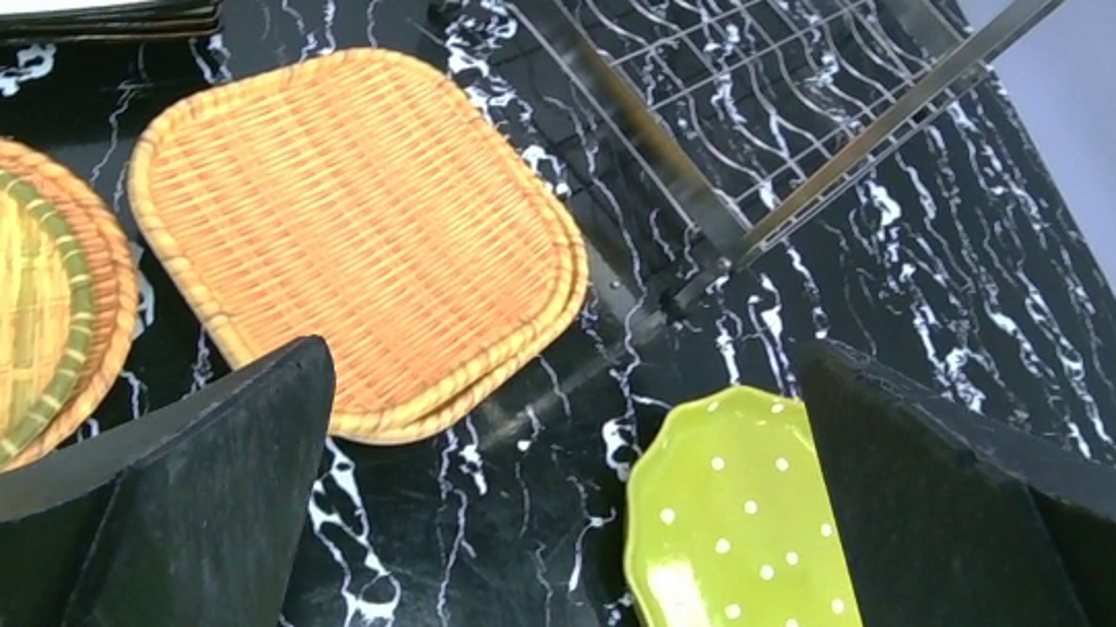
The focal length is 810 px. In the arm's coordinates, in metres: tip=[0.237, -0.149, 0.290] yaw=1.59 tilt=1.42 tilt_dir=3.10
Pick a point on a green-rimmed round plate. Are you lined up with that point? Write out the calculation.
Green-rimmed round plate: pixel (7, 279)
Going straight down, the gripper lands at: (327, 586)
Error right in the picture ≈ -0.161 m
Error up in the picture ≈ 0.110 m
Picture right, in the arm's axes = (cos(yaw), sin(yaw)) = (cos(1.59), sin(1.59)) = (-0.019, 1.000)
Picture up, in the arm's axes = (-sin(yaw), cos(yaw)) = (-1.000, -0.019)
Move = error right * picture right + error up * picture up = -0.161 * (-0.019, 1.000) + 0.110 * (-1.000, -0.019) = (-0.107, -0.163) m
New position = tip + move = (0.237, -0.149) + (-0.107, -0.163) = (0.130, -0.312) m
Distance to move = sqrt((-0.107)^2 + (-0.163)^2) = 0.195 m
Lined up (within 0.02 m)? 0.195 >= 0.02, so no
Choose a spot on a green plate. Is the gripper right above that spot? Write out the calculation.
Green plate: pixel (735, 568)
Going straight down, the gripper lands at: (327, 586)
Error right in the picture ≈ 0.220 m
Error up in the picture ≈ 0.025 m
Picture right, in the arm's axes = (cos(yaw), sin(yaw)) = (cos(1.59), sin(1.59)) = (-0.019, 1.000)
Picture up, in the arm's axes = (-sin(yaw), cos(yaw)) = (-1.000, -0.019)
Move = error right * picture right + error up * picture up = 0.220 * (-0.019, 1.000) + 0.025 * (-1.000, -0.019) = (-0.029, 0.220) m
New position = tip + move = (0.237, -0.149) + (-0.029, 0.220) = (0.208, 0.071) m
Distance to move = sqrt((-0.029)^2 + 0.220^2) = 0.222 m
Lined up (within 0.02 m)? 0.222 >= 0.02, so no
